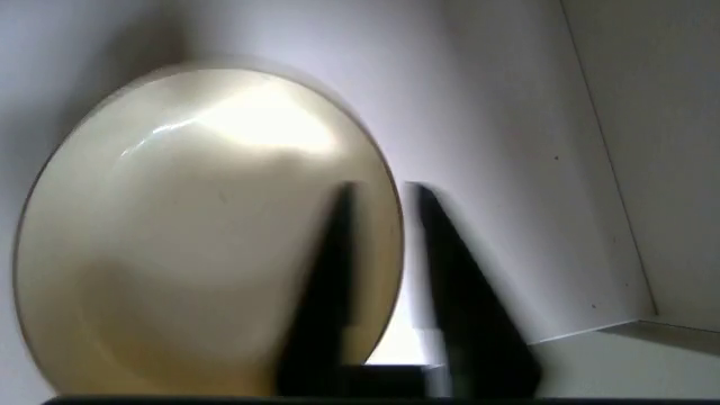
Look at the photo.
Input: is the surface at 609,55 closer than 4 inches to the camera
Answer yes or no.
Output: No.
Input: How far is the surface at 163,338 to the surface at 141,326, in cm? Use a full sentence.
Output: The Euclidean distance from the surface at 163,338 to the surface at 141,326 measures 1.1 centimeters.
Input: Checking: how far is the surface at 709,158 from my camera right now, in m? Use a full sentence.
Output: The range from the camera to the surface at 709,158 is 0.133 meters.
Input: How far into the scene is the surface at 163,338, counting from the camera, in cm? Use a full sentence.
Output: The surface at 163,338 has a depth from the camera of 15.9 centimeters.
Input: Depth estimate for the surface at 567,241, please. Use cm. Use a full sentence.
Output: In this image, the depth of the surface at 567,241 is roughly 18.4 centimeters.
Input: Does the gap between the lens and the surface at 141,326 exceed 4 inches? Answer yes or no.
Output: Yes.
